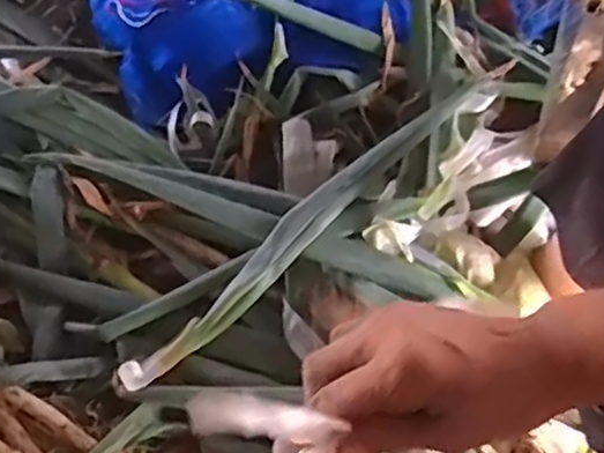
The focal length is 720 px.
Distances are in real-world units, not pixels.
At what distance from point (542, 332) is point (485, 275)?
417 millimetres

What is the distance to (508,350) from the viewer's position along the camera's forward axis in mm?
325

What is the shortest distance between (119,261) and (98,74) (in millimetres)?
296

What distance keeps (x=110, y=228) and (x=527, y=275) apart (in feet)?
1.56

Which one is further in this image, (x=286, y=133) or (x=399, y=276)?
(x=286, y=133)

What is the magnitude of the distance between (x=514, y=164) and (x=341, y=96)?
0.23m

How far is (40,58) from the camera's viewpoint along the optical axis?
969 millimetres

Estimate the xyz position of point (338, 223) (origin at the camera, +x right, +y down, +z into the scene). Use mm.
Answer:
(39, -3, 759)

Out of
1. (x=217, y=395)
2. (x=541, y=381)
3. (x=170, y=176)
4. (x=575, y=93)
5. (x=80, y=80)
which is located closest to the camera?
(x=541, y=381)

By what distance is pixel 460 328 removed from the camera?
0.33m

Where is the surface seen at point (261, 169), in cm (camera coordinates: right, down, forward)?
(-4.9, -6.9, 86.4)

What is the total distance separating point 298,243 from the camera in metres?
0.73

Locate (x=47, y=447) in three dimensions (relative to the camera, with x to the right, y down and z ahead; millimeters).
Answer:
(-252, 219, 702)

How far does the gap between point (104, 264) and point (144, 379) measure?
0.17 metres

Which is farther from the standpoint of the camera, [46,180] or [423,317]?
[46,180]

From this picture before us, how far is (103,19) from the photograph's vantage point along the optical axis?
94.0cm

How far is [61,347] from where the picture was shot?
775 millimetres

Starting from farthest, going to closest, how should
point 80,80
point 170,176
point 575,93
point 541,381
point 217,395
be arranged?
point 80,80 > point 170,176 > point 217,395 > point 575,93 > point 541,381

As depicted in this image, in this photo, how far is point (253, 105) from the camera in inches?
35.27

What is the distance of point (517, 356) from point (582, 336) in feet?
0.10

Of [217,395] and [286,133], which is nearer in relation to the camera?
[217,395]

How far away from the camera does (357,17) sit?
0.94 m

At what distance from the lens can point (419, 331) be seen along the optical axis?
32.3 centimetres
